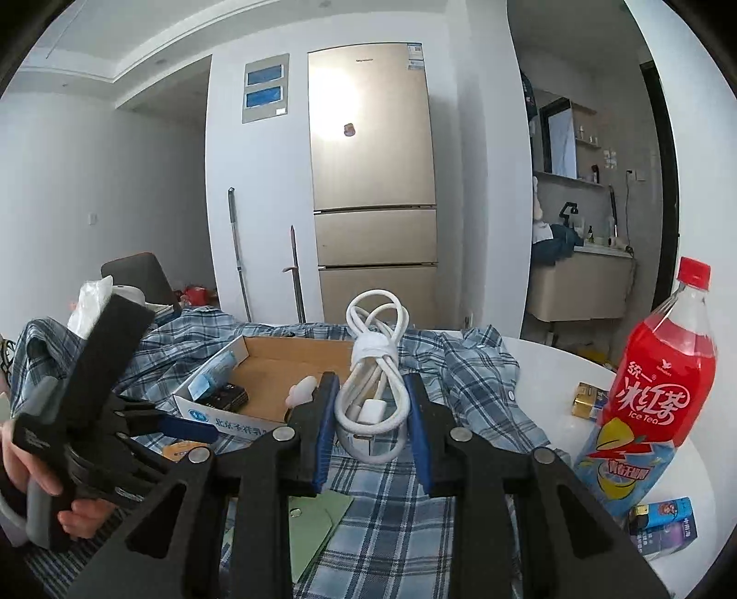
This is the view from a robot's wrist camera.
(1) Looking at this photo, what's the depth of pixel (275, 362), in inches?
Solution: about 16.8 inches
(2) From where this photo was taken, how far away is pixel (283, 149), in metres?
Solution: about 1.517 metres
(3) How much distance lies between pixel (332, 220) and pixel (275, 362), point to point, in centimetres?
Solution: about 87.5 centimetres
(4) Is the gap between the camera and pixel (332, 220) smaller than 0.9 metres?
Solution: no
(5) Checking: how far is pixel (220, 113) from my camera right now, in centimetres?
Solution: about 143.0 centimetres
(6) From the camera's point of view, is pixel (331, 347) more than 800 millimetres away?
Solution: no
